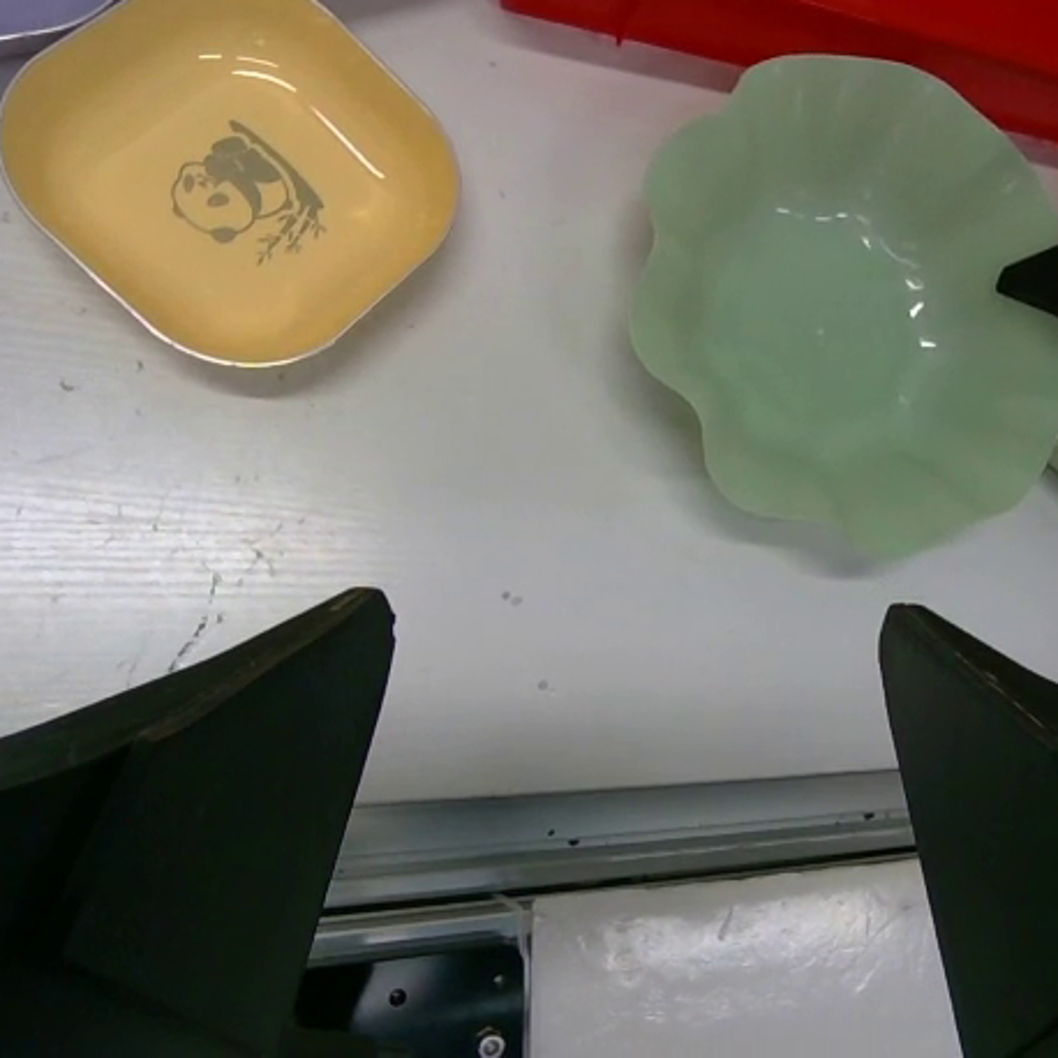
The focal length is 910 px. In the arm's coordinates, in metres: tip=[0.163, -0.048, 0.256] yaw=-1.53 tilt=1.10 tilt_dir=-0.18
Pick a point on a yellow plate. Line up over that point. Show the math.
Yellow plate: pixel (213, 146)
Spot straight below the gripper: (422, 646)
Gap right in the picture ≈ -0.096 m
Gap up in the picture ≈ 0.200 m
Picture right, in the arm's axes = (cos(yaw), sin(yaw)) = (cos(-1.53), sin(-1.53)) = (0.041, -0.999)
Picture up, in the arm's axes = (-sin(yaw), cos(yaw)) = (0.999, 0.041)
Move = gap right · picture right + gap up · picture up = -0.096 · (0.041, -0.999) + 0.200 · (0.999, 0.041) = (0.196, 0.104) m
Goal = tip + move = (0.163, -0.048) + (0.196, 0.104) = (0.359, 0.056) m
Length of the move = √(0.196² + 0.104²) = 0.222 m
Lined up before the move (within 0.02 m)? 0.222 ≥ 0.02, so no
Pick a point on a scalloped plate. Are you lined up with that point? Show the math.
Scalloped plate: pixel (839, 215)
Spot straight below the gripper: (422, 646)
Gap right in the picture ≈ 0.195 m
Gap up in the picture ≈ 0.222 m
Picture right, in the arm's axes = (cos(yaw), sin(yaw)) = (cos(-1.53), sin(-1.53)) = (0.041, -0.999)
Picture up, in the arm's axes = (-sin(yaw), cos(yaw)) = (0.999, 0.041)
Move = gap right · picture right + gap up · picture up = 0.195 · (0.041, -0.999) + 0.222 · (0.999, 0.041) = (0.230, -0.186) m
Goal = tip + move = (0.163, -0.048) + (0.230, -0.186) = (0.393, -0.234) m
Length of the move = √(0.230² + (-0.186)²) = 0.296 m
Lined up (within 0.02 m)? 0.296 ≥ 0.02, so no
